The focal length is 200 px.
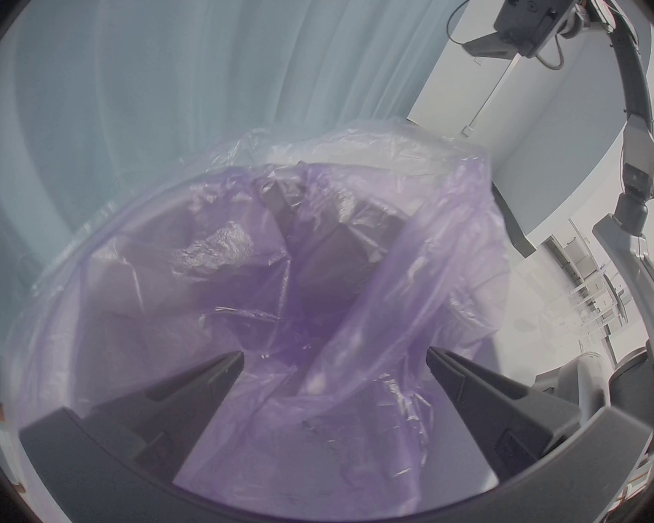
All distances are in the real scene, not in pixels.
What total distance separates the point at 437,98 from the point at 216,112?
183.6cm

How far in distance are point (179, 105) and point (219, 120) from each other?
0.555ft

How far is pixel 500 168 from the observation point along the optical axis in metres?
1.313

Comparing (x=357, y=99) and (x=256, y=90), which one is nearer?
(x=256, y=90)

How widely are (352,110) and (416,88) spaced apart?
0.993 m

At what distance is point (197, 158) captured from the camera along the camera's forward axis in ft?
0.890

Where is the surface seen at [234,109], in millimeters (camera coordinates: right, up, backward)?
(-176, 284, -289)

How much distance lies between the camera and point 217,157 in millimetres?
344

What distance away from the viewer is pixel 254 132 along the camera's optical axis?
336 millimetres

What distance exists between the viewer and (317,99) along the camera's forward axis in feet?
1.395

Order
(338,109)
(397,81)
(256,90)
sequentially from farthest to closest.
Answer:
(397,81)
(338,109)
(256,90)

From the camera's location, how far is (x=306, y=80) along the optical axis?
1.210ft

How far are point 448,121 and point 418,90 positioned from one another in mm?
405

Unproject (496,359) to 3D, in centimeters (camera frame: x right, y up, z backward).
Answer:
(10.7, -6.3, -9.2)

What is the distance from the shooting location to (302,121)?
464mm

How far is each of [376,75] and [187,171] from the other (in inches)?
30.50

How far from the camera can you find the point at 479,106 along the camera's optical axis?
3.603ft

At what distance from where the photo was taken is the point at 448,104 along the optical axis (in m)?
1.203

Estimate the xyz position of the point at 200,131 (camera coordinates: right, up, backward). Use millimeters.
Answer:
(-216, 218, -260)

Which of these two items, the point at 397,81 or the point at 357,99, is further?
the point at 397,81

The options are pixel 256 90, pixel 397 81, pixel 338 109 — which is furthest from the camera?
pixel 397 81

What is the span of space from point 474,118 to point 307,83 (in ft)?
5.726
